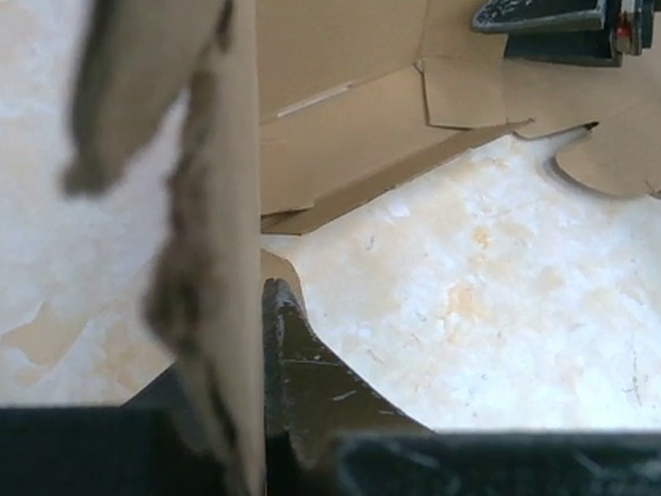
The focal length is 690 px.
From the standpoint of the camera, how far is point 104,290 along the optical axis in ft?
1.155

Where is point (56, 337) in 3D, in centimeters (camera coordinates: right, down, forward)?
(-13.7, 4.5, 33.4)

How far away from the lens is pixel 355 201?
41.5 cm

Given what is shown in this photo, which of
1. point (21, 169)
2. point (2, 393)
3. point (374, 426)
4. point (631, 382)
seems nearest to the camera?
point (374, 426)

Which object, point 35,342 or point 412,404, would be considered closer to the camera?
point 35,342

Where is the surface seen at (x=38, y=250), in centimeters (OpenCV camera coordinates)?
(-15.5, 0.1, 35.1)

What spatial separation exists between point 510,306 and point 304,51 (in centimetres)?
19.3

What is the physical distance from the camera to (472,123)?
1.508ft

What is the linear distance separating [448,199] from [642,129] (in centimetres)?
15.6

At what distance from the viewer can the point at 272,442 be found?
72 mm

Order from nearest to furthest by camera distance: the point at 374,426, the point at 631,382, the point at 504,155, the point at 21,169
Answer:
1. the point at 374,426
2. the point at 21,169
3. the point at 631,382
4. the point at 504,155

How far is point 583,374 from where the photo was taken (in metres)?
0.413

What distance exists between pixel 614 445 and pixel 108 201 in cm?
36.8

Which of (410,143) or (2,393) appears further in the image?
(410,143)

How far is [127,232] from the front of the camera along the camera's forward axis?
37.0cm

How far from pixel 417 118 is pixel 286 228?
0.127 meters

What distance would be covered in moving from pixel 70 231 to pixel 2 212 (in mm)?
38

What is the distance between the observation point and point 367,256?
406 mm

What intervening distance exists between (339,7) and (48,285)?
8.83 inches

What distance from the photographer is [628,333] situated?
0.435 meters

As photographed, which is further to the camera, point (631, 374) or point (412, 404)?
point (631, 374)

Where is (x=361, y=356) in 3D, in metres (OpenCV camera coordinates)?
(0.015, 0.058, 0.378)

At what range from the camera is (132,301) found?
35.4 centimetres
